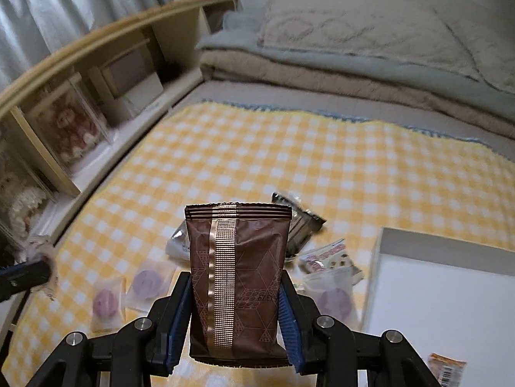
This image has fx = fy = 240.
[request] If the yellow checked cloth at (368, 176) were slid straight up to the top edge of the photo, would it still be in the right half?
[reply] yes
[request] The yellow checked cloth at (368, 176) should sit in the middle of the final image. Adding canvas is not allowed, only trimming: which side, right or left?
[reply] left
